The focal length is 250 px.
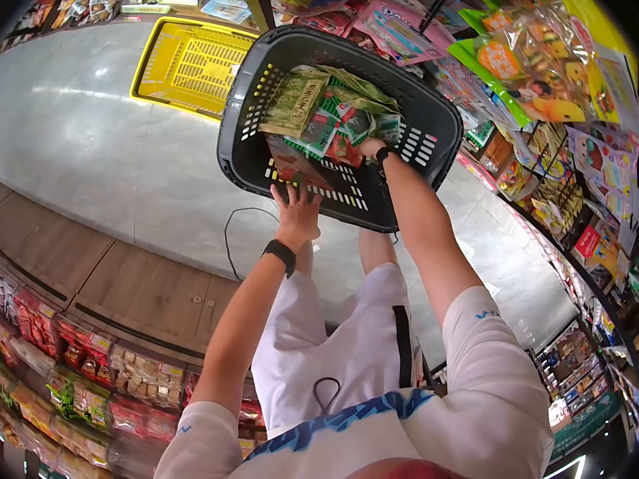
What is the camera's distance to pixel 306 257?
73.3cm

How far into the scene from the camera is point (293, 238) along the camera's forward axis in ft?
1.38

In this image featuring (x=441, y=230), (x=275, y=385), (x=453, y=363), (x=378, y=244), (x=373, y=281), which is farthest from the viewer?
(x=378, y=244)

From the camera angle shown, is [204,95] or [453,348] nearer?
[453,348]

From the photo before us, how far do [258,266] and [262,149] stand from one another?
37.1cm

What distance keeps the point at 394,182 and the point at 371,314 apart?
0.924 ft

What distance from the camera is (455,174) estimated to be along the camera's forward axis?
41.74 inches

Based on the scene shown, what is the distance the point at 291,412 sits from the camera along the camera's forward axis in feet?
1.29

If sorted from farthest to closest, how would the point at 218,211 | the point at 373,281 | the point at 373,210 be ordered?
1. the point at 218,211
2. the point at 373,210
3. the point at 373,281

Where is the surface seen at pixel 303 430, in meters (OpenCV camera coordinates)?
(-0.018, 0.227, 0.228)

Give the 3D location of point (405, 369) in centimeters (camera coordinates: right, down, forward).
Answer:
(18.5, 27.3, 44.8)

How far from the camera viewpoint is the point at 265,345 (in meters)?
0.46

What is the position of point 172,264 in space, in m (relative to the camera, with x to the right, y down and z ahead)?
(-0.765, 0.123, 1.115)

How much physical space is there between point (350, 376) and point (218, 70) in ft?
3.34

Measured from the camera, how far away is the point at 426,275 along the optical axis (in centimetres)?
28.5

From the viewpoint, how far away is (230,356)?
28.9 cm

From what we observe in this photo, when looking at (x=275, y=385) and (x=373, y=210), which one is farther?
(x=373, y=210)

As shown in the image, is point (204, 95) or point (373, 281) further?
point (204, 95)

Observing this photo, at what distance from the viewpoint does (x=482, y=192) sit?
1.11 m

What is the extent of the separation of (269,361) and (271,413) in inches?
4.54

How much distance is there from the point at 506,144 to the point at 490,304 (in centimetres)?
91.8

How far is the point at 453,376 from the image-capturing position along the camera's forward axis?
0.20 m

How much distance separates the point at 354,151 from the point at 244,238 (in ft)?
1.86
